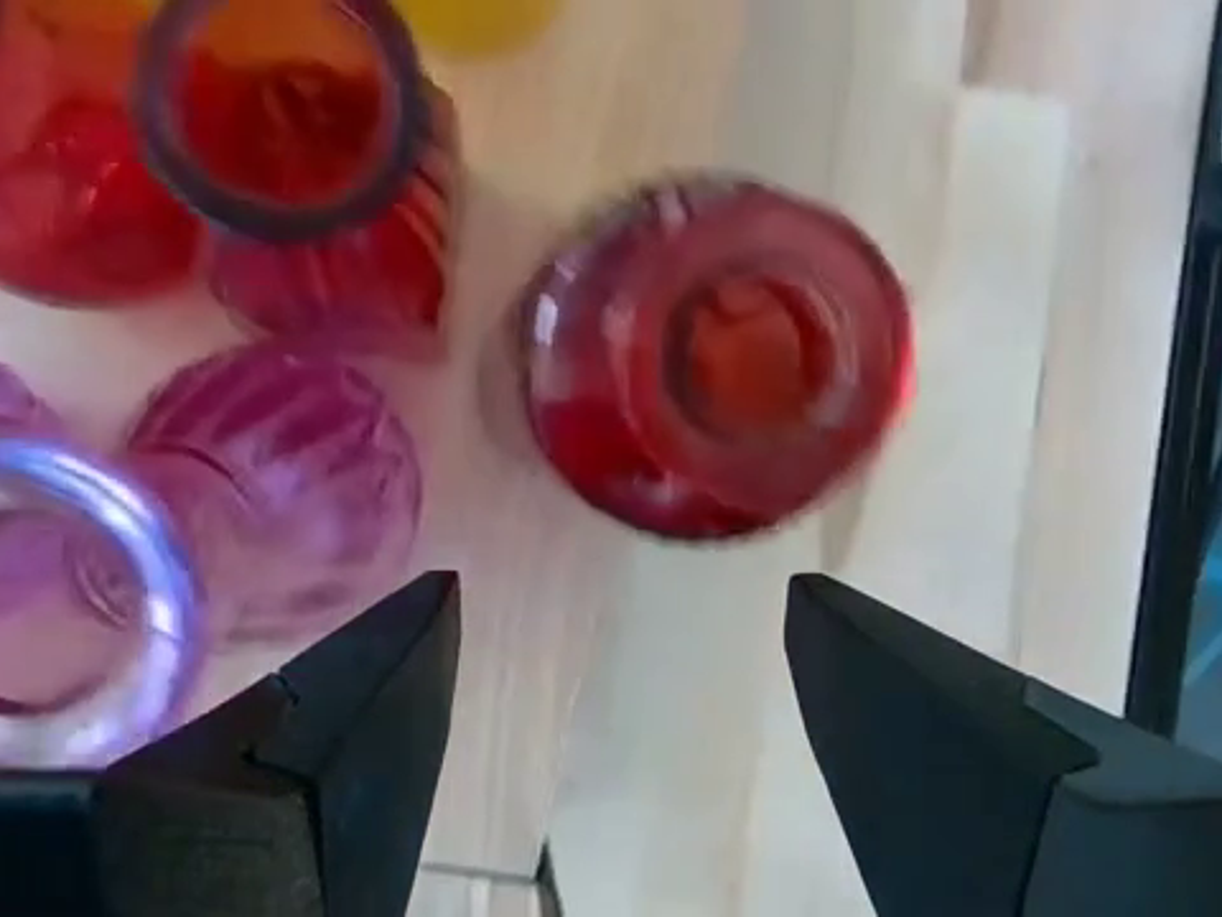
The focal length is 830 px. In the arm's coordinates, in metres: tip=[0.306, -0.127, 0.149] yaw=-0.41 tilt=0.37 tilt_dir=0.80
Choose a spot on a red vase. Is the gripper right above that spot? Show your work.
Red vase: at (716, 306)
Where the gripper would land: (542, 533)
Error right in the image ≈ 0.007 m
Error up in the image ≈ 0.038 m
Image right, in the arm's axes = (cos(yaw), sin(yaw)) = (cos(-0.41), sin(-0.41)) = (0.917, -0.399)
Image up, in the arm's axes = (-sin(yaw), cos(yaw)) = (0.399, 0.917)
Move = error right · image right + error up · image up = 0.007 · (0.917, -0.399) + 0.038 · (0.399, 0.917) = (0.022, 0.032) m
Target = tip + move = (0.306, -0.127) + (0.022, 0.032) = (0.328, -0.095) m
Distance to move = √(0.022² + 0.032²) = 0.039 m
Lined up (within 0.02 m)? 0.039 ≥ 0.02, so no
